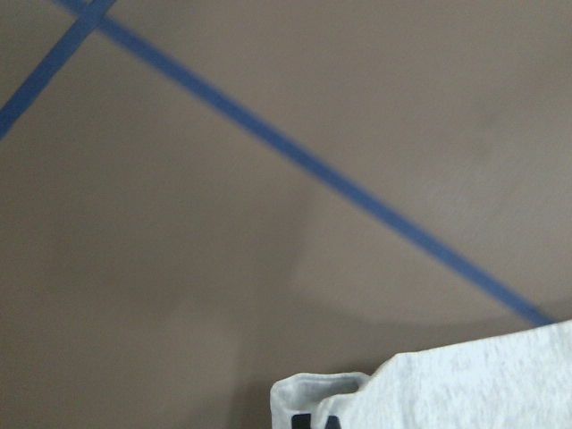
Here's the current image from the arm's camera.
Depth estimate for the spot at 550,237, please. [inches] 9.9
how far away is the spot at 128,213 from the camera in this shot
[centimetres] 21.4
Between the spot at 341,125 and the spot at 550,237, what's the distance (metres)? 0.144
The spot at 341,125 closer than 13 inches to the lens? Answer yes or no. yes
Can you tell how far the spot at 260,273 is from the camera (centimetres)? 22.1
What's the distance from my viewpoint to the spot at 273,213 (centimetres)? 22.5
